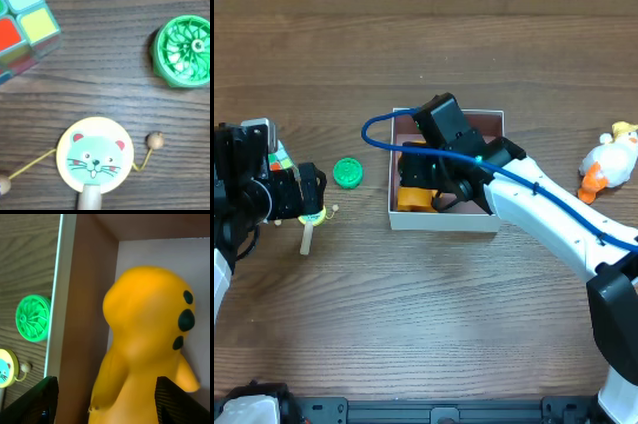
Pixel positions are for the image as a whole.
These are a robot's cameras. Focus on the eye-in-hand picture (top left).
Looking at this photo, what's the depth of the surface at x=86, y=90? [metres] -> 0.258
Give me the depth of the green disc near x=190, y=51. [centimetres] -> 24.4
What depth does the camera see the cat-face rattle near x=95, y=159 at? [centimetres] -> 24.5
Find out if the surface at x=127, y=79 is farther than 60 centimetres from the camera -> no
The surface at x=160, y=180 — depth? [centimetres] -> 25.8
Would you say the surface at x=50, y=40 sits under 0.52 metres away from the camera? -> yes
